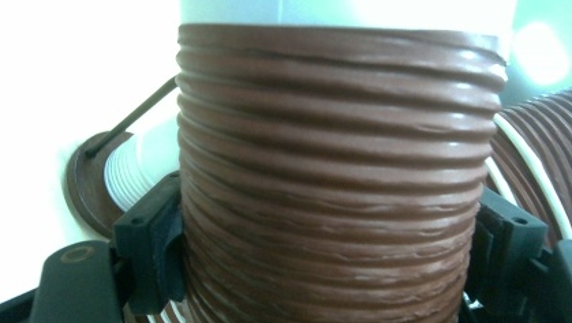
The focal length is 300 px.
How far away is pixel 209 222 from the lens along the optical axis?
5.7 centimetres

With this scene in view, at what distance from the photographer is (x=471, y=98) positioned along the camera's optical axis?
0.048m

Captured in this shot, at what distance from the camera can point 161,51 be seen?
1.311ft

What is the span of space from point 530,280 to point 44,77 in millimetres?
331

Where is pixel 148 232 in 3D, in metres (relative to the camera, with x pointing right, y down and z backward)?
(-0.029, 0.015, -0.062)

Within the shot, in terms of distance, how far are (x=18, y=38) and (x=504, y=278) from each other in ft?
1.141

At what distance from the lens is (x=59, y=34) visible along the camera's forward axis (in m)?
0.277

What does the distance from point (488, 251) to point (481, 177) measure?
0.074 feet

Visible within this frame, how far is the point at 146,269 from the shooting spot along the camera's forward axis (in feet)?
0.204

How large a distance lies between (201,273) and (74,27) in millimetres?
342

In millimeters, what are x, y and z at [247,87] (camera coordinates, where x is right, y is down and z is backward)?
(-6, -12, -47)

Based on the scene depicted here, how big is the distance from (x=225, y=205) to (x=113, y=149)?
0.218 m

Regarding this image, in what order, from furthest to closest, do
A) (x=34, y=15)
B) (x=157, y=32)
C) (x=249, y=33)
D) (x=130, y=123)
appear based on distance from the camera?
(x=157, y=32) > (x=34, y=15) > (x=130, y=123) > (x=249, y=33)

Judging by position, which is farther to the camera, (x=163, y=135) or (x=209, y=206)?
(x=163, y=135)

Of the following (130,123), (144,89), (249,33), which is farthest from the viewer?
(144,89)

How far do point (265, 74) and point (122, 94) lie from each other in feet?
1.047

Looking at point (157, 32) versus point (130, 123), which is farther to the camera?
point (157, 32)

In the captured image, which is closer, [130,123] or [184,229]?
[184,229]

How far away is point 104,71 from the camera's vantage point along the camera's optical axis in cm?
30.3

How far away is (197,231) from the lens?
0.061 metres

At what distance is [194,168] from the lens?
0.059 m

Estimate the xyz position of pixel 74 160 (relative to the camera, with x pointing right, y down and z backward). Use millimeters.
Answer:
(-163, -1, -226)

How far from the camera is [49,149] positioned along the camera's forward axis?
0.228m
